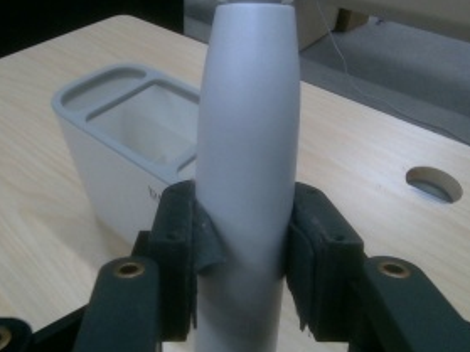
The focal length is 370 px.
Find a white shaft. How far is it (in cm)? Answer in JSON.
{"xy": [248, 122], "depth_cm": 7.9}
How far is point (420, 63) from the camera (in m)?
1.786
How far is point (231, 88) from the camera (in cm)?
7.8
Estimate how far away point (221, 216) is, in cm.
8.5
